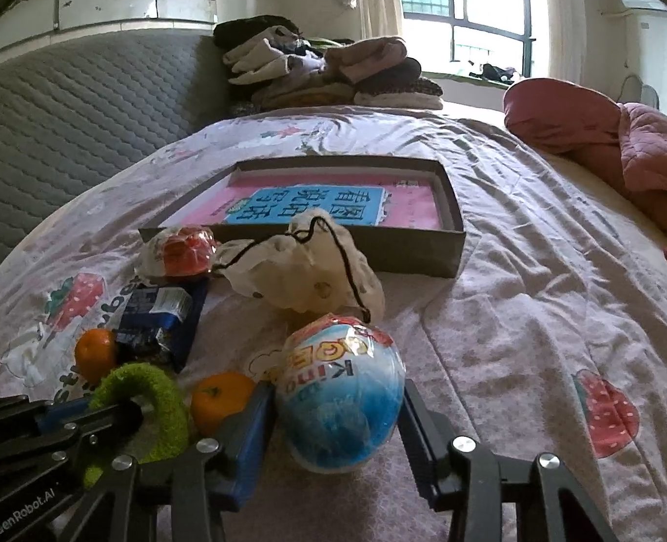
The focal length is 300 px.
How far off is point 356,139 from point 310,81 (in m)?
0.88

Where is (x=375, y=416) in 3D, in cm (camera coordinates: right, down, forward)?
(1.3, 4.6, 8.6)

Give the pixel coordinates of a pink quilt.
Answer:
(657, 164)

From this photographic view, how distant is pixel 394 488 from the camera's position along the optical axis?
10.1cm

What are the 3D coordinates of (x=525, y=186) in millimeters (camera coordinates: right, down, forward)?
(293, -141, 383)

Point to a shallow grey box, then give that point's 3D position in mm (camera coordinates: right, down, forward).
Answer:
(413, 252), at (58, -14, 212)

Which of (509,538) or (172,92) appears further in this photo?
(172,92)

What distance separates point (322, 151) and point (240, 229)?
0.35 metres

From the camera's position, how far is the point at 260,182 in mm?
419

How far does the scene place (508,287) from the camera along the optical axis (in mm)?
196

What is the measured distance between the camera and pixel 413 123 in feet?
2.25

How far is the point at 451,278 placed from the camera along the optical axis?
214 mm

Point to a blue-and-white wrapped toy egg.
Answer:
[340,408]

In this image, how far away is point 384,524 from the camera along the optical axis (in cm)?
8.7

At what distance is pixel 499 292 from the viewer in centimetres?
19.1

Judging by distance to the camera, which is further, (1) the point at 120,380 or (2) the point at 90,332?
(2) the point at 90,332

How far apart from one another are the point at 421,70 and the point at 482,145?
77.5 centimetres

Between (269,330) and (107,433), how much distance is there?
11.3cm

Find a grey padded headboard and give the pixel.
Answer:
(72, 116)

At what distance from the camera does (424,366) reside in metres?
0.15

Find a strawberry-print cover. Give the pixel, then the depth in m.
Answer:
(535, 311), 0.173 m

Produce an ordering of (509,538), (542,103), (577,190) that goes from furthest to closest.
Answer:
(542,103) > (577,190) > (509,538)
